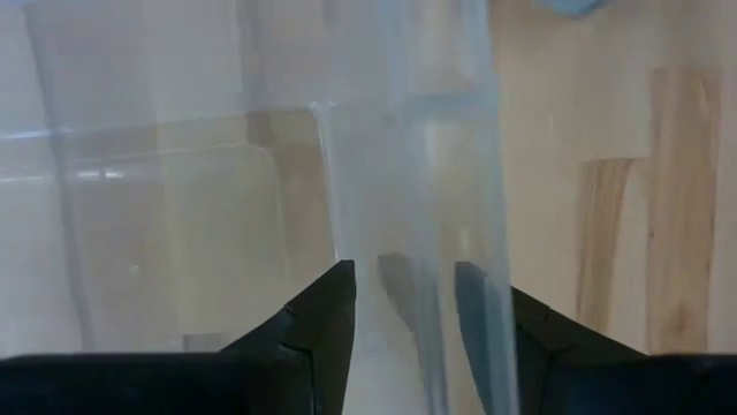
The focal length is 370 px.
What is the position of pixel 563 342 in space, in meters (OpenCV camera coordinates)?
(0.032, 0.022, 0.061)

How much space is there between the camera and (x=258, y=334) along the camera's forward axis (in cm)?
6.4

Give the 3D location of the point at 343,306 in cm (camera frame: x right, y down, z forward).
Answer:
(-0.6, 2.1, 8.1)

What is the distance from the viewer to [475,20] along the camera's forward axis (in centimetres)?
19.5

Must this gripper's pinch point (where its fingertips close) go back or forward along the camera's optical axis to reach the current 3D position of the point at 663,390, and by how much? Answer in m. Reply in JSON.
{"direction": "back", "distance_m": 0.070}

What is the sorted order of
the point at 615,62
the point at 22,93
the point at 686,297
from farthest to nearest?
the point at 686,297, the point at 615,62, the point at 22,93

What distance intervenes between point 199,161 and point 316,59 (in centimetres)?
7.8

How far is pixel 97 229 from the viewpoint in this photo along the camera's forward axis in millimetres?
185

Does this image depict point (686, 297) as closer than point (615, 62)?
No

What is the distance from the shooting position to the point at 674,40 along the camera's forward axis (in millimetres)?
204

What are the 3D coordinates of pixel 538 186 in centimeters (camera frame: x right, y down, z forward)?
(9.2, -1.4, 20.5)

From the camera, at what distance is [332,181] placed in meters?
0.19

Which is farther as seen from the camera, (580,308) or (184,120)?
(580,308)

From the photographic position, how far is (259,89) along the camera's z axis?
7.33 inches

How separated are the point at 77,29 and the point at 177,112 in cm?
5.8

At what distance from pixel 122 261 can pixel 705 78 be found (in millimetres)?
331

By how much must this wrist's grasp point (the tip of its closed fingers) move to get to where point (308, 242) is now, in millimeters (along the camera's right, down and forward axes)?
(-44, -2, 87)

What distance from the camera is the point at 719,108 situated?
0.21 m

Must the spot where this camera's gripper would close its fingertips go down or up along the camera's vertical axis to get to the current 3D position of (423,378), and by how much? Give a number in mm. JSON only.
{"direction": "down", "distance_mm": 77}

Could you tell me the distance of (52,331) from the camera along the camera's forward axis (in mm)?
188

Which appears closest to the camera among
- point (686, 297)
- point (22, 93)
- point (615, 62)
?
point (22, 93)

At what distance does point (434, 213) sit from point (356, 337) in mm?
80

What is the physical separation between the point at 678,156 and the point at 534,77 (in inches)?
3.87

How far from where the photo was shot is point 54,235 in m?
0.18

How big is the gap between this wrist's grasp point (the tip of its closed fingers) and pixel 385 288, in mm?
99
